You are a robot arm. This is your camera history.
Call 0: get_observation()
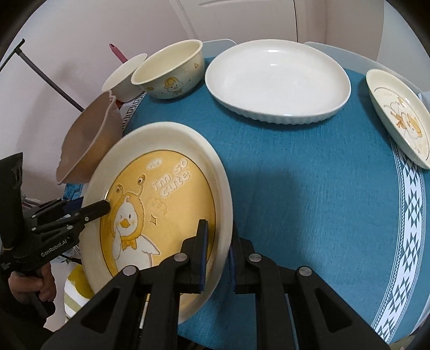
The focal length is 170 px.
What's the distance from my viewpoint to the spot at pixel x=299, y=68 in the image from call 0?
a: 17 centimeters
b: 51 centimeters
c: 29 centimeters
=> a
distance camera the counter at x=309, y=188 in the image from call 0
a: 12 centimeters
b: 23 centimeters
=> a
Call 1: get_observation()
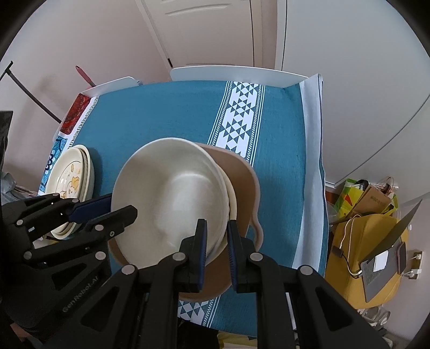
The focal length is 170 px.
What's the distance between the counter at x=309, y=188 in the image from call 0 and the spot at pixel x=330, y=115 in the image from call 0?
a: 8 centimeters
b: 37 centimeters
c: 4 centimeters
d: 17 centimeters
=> a
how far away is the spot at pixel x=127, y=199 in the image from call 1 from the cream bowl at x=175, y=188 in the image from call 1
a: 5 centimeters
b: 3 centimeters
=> a
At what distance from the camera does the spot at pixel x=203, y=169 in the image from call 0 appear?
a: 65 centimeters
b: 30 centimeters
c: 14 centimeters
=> c
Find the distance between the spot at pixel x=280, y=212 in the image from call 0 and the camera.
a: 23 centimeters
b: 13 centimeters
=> b
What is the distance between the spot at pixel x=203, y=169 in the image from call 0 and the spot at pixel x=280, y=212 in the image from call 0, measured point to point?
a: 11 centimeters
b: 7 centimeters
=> b
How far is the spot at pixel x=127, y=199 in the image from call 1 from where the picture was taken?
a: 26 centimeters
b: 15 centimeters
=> b
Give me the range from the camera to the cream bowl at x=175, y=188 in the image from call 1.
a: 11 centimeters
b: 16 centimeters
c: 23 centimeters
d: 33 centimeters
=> b
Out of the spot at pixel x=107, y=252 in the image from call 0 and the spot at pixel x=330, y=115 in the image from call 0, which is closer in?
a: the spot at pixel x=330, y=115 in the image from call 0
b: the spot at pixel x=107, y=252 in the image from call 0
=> a
